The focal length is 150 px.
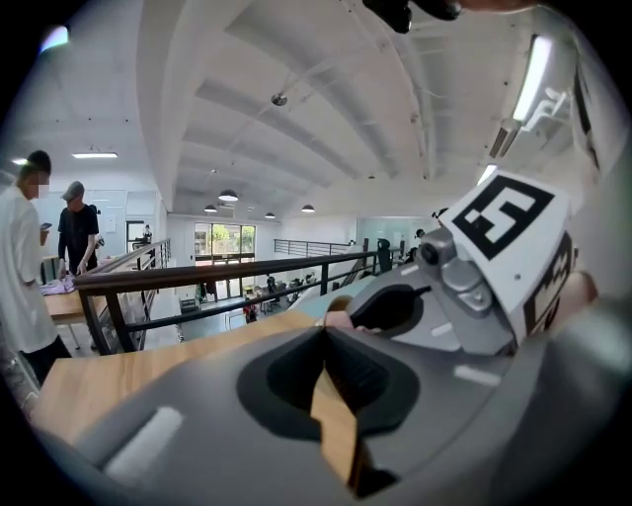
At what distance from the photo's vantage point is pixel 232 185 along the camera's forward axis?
18.382 ft

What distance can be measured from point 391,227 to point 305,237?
398.6cm

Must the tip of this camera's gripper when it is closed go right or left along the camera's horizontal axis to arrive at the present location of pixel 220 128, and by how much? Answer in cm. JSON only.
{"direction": "left", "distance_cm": 245.1}

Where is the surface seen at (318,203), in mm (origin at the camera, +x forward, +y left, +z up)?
(6800, 74, 2307)

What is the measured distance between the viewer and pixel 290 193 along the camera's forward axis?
7.187 metres

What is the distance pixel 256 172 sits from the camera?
508.8 centimetres

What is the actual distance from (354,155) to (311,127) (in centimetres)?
174.3

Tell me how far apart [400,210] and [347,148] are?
2.901 meters

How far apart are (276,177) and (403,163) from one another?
4.747m

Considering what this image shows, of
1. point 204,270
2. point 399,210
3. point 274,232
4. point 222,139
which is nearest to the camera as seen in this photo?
point 204,270

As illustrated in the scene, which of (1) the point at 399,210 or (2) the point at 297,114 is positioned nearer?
(2) the point at 297,114

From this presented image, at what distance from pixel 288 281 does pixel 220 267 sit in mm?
8195

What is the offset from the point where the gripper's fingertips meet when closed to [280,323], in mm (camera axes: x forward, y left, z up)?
(571, 201, -300)

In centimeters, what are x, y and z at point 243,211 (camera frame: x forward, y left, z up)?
(669.1, 374.5, 196.6)

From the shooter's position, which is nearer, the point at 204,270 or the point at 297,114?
the point at 204,270

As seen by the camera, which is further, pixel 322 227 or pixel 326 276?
pixel 322 227

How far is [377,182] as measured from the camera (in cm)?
532.5

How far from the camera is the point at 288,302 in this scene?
6797 mm

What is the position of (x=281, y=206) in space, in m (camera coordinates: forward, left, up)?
(7.853, 2.092, 2.535)

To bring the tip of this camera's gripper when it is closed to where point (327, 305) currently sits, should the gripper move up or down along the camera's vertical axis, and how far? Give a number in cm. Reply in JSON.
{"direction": "down", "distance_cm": 29.4}

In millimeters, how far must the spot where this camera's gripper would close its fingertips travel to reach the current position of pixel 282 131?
4210

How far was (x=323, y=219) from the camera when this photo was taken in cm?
679.7

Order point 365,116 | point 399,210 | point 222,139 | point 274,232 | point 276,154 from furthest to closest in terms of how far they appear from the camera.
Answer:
point 274,232 > point 399,210 > point 276,154 > point 222,139 > point 365,116

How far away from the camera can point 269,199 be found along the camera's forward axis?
24.944ft

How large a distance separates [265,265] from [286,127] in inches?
149.14

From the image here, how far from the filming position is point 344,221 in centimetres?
632.4

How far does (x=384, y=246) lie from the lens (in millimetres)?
2189
